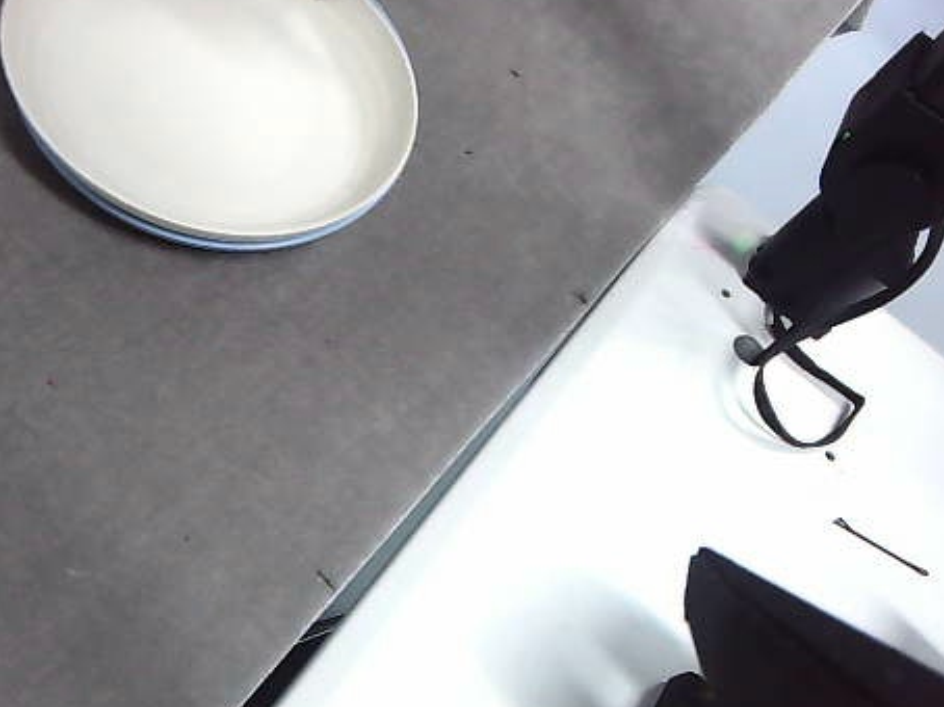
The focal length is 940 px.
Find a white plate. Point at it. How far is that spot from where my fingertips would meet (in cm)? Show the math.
Where the fingertips would meet: pixel (347, 579), depth: about 12.3 cm
White plate: pixel (225, 102), depth: about 48.9 cm
Forward = object depth - fingertip depth = 48.9 - 12.3 = 36.6 cm
Right of the fingertips: about -6.0 cm
Down from the fingertips: about -15.9 cm
Total distance = sqrt(forward^2 + right^2 + down^2) = sqrt(36.6^2 + (-6.0)^2 + (-15.9)^2) = 40.4 cm
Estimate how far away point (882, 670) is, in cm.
8.8
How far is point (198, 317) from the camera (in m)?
0.432
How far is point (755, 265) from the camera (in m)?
0.553
